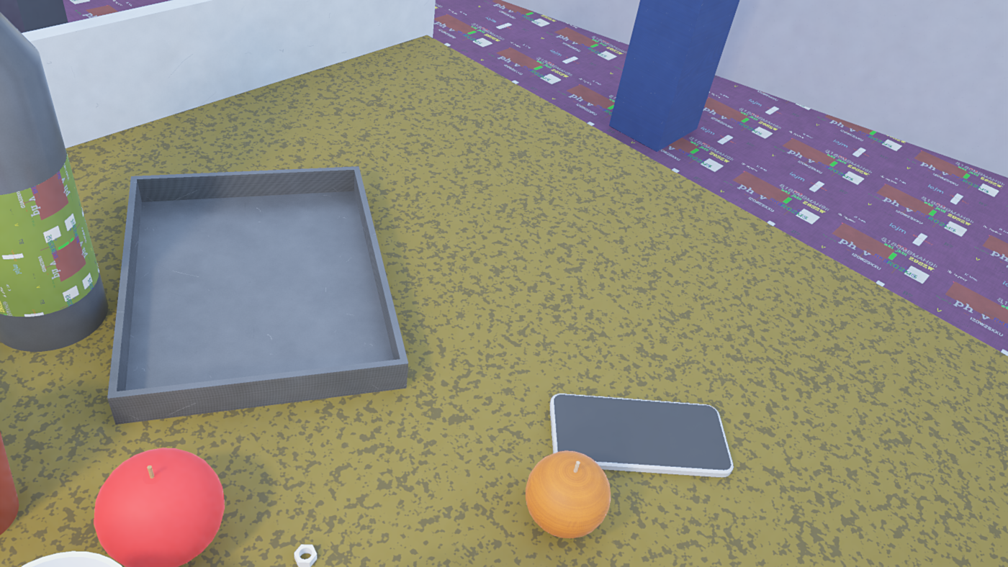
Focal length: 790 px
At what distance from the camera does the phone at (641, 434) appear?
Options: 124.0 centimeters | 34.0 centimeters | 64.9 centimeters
64.9 centimeters
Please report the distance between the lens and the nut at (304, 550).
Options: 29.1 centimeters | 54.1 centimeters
54.1 centimeters
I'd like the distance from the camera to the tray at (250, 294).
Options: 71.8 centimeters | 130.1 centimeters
71.8 centimeters
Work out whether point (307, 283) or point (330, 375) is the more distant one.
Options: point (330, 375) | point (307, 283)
point (307, 283)
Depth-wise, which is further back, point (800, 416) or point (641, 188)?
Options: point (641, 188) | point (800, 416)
point (641, 188)
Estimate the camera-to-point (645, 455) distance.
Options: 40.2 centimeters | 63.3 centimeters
63.3 centimeters
